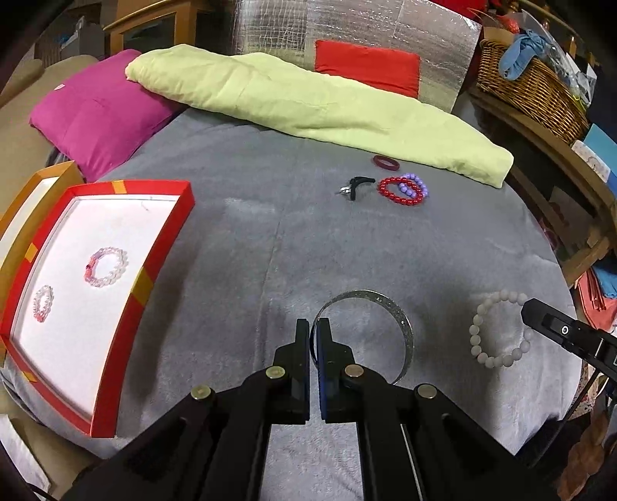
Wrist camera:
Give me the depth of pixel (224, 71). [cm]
30 cm
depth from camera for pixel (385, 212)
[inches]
11 in
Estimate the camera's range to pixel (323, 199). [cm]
29 cm
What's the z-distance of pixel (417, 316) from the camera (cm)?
20 cm
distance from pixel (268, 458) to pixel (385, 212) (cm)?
29 cm
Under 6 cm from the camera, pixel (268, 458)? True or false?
False
